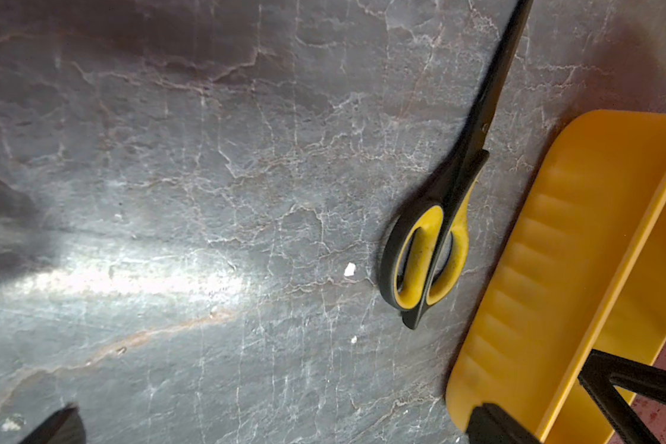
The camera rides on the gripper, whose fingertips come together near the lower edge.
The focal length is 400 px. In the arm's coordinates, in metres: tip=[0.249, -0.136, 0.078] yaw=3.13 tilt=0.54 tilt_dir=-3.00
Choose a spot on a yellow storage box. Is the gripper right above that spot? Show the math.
Yellow storage box: pixel (643, 178)
Going straight down, the gripper lands at: (182, 281)
Gap right in the picture ≈ 0.219 m
Gap up in the picture ≈ 0.016 m
Picture right, in the arm's axes = (cos(yaw), sin(yaw)) = (cos(3.13), sin(3.13)) = (-1.000, 0.012)
Picture up, in the arm's axes = (-sin(yaw), cos(yaw)) = (-0.012, -1.000)
Move = gap right * picture right + gap up * picture up = 0.219 * (-1.000, 0.012) + 0.016 * (-0.012, -1.000) = (-0.219, -0.013) m
Target = tip + move = (0.249, -0.136) + (-0.219, -0.013) = (0.030, -0.149) m
Distance to move = sqrt((-0.219)^2 + (-0.013)^2) = 0.219 m
Lined up (within 0.02 m)? 0.219 >= 0.02, so no
